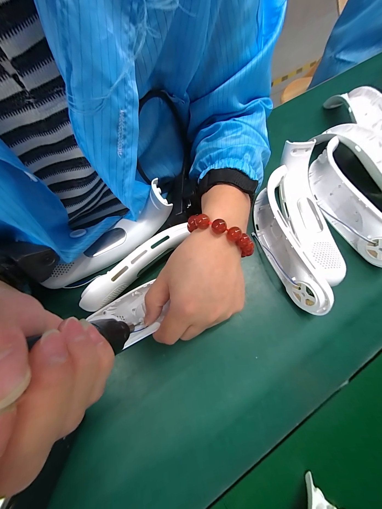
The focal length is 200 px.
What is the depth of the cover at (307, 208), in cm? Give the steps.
Endpoints: (293, 142), (331, 286)
Physical size ≈ 20.1 cm
Size in pixels = √((331 − 293)² + (286 − 142)²) = 149 px
Distance = focal length × physical size / size in pixels = 200 × 20.1 / 149 = 27.0 cm
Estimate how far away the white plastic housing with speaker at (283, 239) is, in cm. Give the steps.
Endpoints: (270, 174), (323, 315)
Physical size ≈ 19.0 cm
Size in pixels = √((323 − 270)² + (315 − 174)²) = 151 px
Distance = focal length × physical size / size in pixels = 200 × 19.0 / 151 = 25.2 cm
